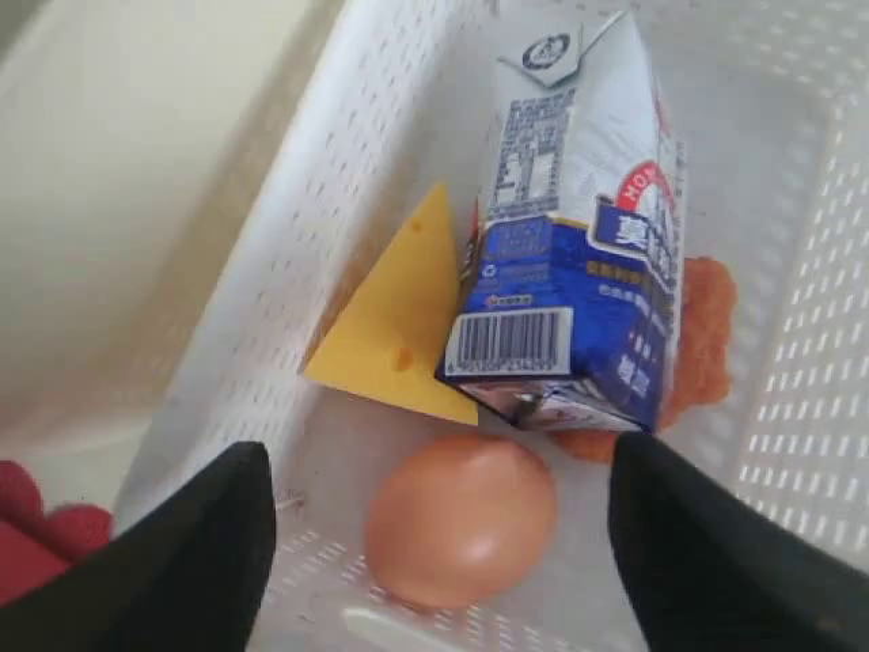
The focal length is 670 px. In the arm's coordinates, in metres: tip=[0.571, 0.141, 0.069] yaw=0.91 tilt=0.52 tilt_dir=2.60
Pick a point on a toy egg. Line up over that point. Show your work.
Toy egg: pixel (462, 524)
Where the gripper would land: (448, 463)
Error right in the image ≈ 0.004 m
Error up in the image ≈ -0.015 m
Image right, in the arm's axes = (cos(yaw), sin(yaw)) = (cos(0.91), sin(0.91)) = (0.614, 0.790)
Image up, in the arm's axes = (-sin(yaw), cos(yaw)) = (-0.790, 0.614)
Move = error right × image right + error up × image up = 0.004 × (0.614, 0.790) + (-0.015) × (-0.790, 0.614) = (0.014, -0.006) m
Goal = tip + move = (0.571, 0.141) + (0.014, -0.006) = (0.585, 0.135) m
Length of the move = √(0.014² + (-0.006)²) = 0.015 m
Lined up to begin with (within 0.02 m)? 0.015 < 0.02, so yes
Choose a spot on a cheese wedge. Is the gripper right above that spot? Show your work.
Cheese wedge: pixel (401, 318)
Where the gripper would land: (448, 463)
Error right in the image ≈ -0.014 m
Error up in the image ≈ 0.039 m
Image right, in the arm's axes = (cos(yaw), sin(yaw)) = (cos(0.91), sin(0.91)) = (0.614, 0.790)
Image up, in the arm's axes = (-sin(yaw), cos(yaw)) = (-0.790, 0.614)
Move = error right × image right + error up × image up = -0.014 × (0.614, 0.790) + 0.039 × (-0.790, 0.614) = (-0.039, 0.013) m
Goal = tip + move = (0.571, 0.141) + (-0.039, 0.013) = (0.532, 0.154) m
Length of the move = √((-0.039)² + 0.013²) = 0.041 m
Lined up (within 0.02 m)? 0.041 ≥ 0.02, so no
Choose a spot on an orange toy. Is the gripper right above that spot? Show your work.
Orange toy: pixel (699, 341)
Where the gripper would land: (448, 463)
Error right in the image ≈ 0.071 m
Error up in the image ≈ 0.034 m
Image right, in the arm's axes = (cos(yaw), sin(yaw)) = (cos(0.91), sin(0.91)) = (0.614, 0.790)
Image up, in the arm's axes = (-sin(yaw), cos(yaw)) = (-0.790, 0.614)
Move = error right × image right + error up × image up = 0.071 × (0.614, 0.790) + 0.034 × (-0.790, 0.614) = (0.017, 0.077) m
Goal = tip + move = (0.571, 0.141) + (0.017, 0.077) = (0.588, 0.218) m
Length of the move = √(0.017² + 0.077²) = 0.079 m
Lined up (within 0.02 m)? 0.079 ≥ 0.02, so no
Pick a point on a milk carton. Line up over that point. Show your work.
Milk carton: pixel (576, 231)
Where the gripper would land: (448, 463)
Error right in the image ≈ 0.030 m
Error up in the image ≈ 0.055 m
Image right, in the arm's axes = (cos(yaw), sin(yaw)) = (cos(0.91), sin(0.91)) = (0.614, 0.790)
Image up, in the arm's axes = (-sin(yaw), cos(yaw)) = (-0.790, 0.614)
Move = error right × image right + error up × image up = 0.030 × (0.614, 0.790) + 0.055 × (-0.790, 0.614) = (-0.025, 0.057) m
Goal = tip + move = (0.571, 0.141) + (-0.025, 0.057) = (0.546, 0.198) m
Length of the move = √((-0.025)² + 0.057²) = 0.062 m
Lined up to begin with (within 0.02 m)? 0.062 ≥ 0.02, so no
